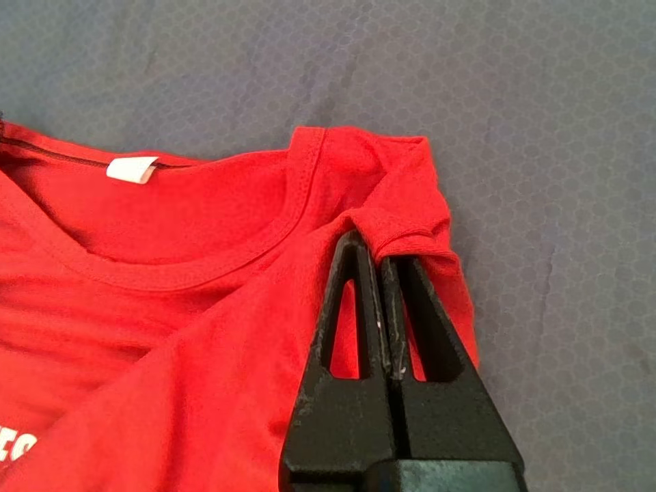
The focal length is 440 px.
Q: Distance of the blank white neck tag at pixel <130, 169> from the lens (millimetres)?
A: 227 mm
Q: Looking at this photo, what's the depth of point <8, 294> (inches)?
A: 9.8 in
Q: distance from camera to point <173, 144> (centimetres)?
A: 24.8 cm
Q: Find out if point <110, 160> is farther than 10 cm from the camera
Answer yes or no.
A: Yes
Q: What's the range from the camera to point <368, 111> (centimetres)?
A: 22.4 cm
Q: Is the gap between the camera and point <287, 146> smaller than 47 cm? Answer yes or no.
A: Yes
